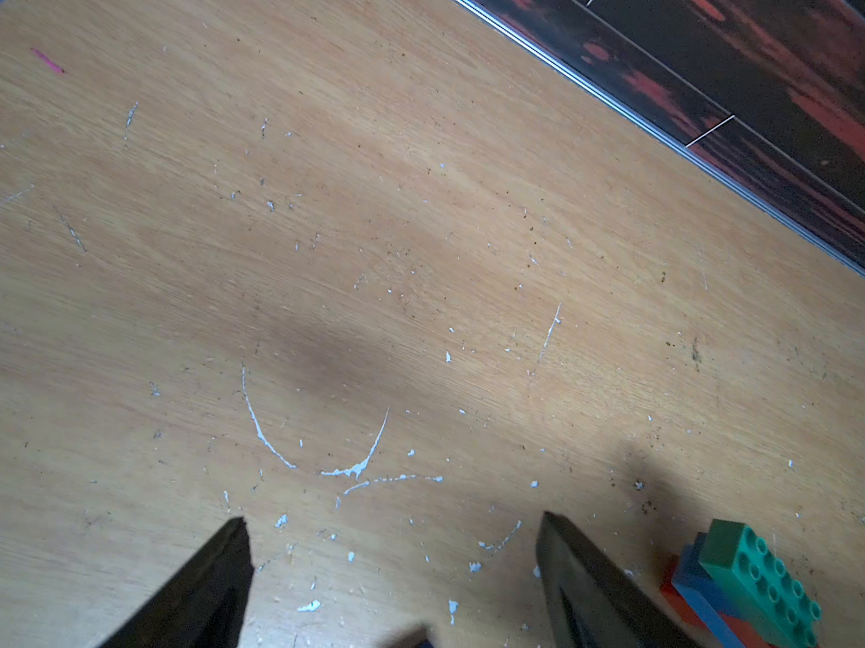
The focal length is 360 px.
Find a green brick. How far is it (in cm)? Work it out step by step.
Location: (767, 595)
Edges: (736, 606), (784, 565)
Apparent span = sqrt((784 - 736)**2 + (606 - 565)**2) = 63 px
Physical span ~ 3.7 cm
Depth = focal length * physical span / apparent span = 360 * 3.7 / 63 = 21.1 cm
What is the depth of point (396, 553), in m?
0.229
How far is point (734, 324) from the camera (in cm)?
39.7
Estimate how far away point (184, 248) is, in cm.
23.5
